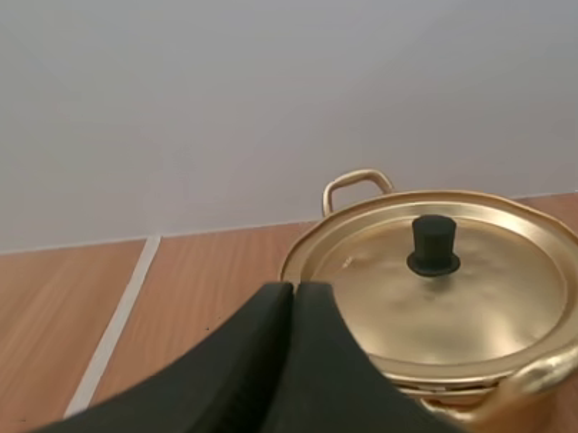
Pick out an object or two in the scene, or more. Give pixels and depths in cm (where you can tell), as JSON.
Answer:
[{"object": "pot", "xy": [518, 415]}, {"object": "lid", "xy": [441, 286], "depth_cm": 27.3}]

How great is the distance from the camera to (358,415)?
0.066 meters

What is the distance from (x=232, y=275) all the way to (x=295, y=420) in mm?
392

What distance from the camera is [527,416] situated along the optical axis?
25.5 centimetres

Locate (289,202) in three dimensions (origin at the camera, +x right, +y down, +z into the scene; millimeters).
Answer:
(2, -13, 504)

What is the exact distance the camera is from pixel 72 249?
0.527 meters

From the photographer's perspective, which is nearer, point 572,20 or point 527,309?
point 527,309

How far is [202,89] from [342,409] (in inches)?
16.34

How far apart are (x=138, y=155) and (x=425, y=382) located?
34.1cm

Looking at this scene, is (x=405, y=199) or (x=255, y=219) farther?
(x=255, y=219)

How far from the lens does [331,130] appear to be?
46.9 centimetres

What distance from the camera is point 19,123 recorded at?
0.476 metres

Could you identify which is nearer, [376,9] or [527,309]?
[527,309]

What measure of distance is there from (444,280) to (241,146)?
0.252m

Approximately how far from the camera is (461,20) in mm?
418

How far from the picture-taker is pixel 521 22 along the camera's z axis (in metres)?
0.416

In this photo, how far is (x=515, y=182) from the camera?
19.18 inches

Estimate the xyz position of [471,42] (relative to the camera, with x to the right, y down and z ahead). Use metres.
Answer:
(0.147, -0.141, 0.426)
